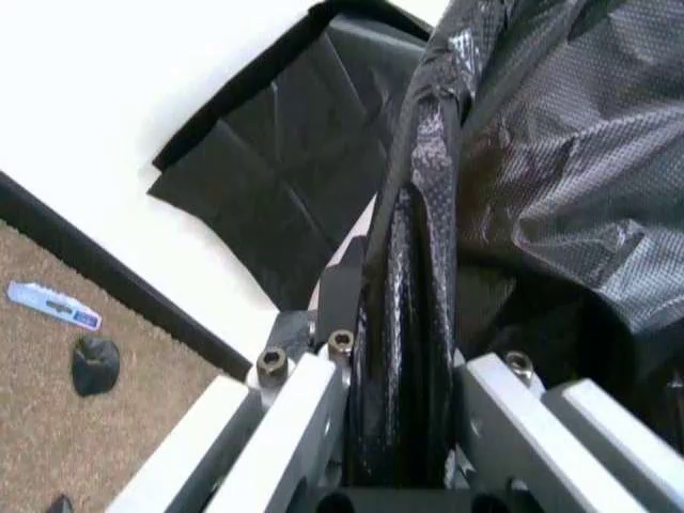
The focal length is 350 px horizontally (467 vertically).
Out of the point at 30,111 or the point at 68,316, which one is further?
the point at 68,316

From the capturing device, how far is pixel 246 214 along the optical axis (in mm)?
432

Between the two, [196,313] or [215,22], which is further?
[196,313]

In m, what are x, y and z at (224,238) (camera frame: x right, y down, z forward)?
(-0.150, -0.020, 0.458)

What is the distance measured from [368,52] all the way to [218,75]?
6.11 inches

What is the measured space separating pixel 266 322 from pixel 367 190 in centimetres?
28.3

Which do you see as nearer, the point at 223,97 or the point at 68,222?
the point at 223,97

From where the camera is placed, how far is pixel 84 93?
13.84 inches

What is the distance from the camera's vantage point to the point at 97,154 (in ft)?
1.287

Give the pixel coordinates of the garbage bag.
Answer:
[410,320]

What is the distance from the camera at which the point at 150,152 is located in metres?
0.398

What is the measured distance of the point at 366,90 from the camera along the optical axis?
0.350 meters

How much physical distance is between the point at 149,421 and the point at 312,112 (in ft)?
1.370

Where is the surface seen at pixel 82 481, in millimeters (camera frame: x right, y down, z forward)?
(-310, 202, 419)

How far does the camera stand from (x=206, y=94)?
368 millimetres

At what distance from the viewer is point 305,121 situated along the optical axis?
361 millimetres

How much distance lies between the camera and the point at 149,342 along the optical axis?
550mm

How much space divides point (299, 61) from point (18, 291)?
0.399 meters
